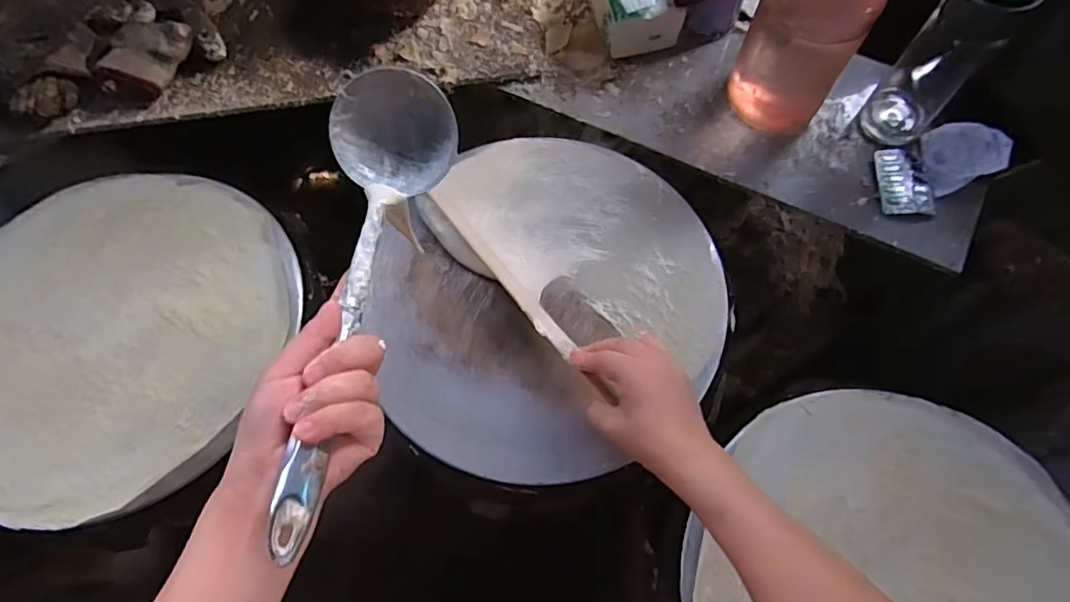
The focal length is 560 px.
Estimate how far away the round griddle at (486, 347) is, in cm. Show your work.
Edge pixels: (364, 315), (729, 315)
Physical span ~ 36.0 cm
Span in the image = 729 - 364 = 365 px
Depth = focal length * physical span / span in the image = 560 * 36.0 / 365 = 55.2 cm
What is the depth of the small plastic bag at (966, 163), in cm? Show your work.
Edge pixels: (920, 147), (1013, 147)
Physical span ~ 9.7 cm
Span in the image = 1013 - 920 = 93 px
Depth = focal length * physical span / span in the image = 560 * 9.7 / 93 = 58.4 cm
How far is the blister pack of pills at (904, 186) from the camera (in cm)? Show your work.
Edge pixels: (904, 149), (904, 215)
Physical span ~ 7.1 cm
Span in the image = 215 - 149 = 66 px
Depth = focal length * physical span / span in the image = 560 * 7.1 / 66 = 60.2 cm
